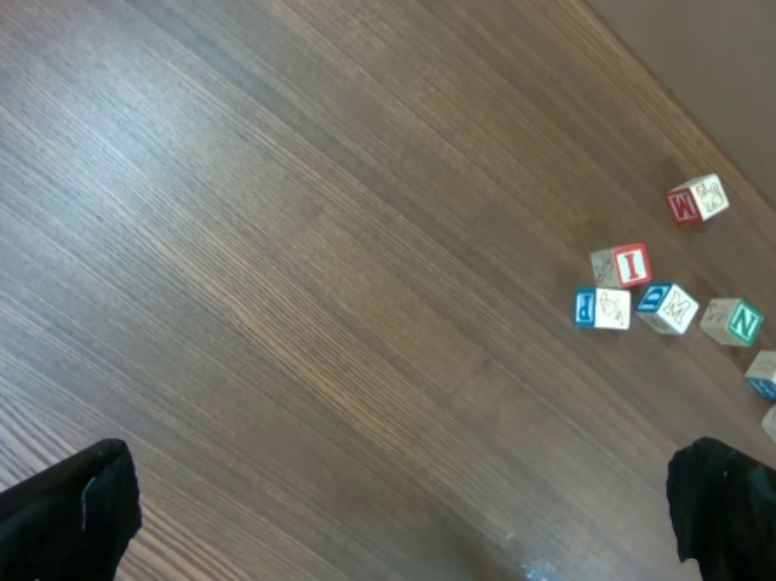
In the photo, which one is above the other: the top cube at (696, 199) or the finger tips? The top cube at (696, 199).
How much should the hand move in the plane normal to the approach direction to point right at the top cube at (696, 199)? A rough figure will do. 0.23 m to the right, 0.08 m down.
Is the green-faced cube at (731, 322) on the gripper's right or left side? Right.
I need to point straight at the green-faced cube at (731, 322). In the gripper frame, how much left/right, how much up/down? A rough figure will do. 0.26 m to the right, 0.17 m down.
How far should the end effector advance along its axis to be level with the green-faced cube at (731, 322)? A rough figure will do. 0.32 m.
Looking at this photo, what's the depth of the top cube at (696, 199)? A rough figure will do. 0.46 m.
